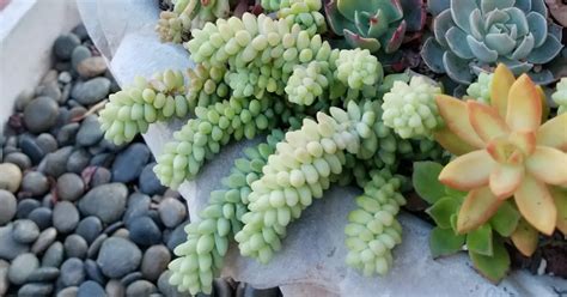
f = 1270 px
the plump green leaf near [492, 262] to the purple succulent leaf near [361, 41] dist: 153mm
dist the green succulent cluster near [375, 225] to the light green leaf cluster near [303, 174]: 51mm
camera-to-green succulent cluster near [375, 225] distance: 711mm
the light green leaf cluster near [303, 174] range from camera: 699mm
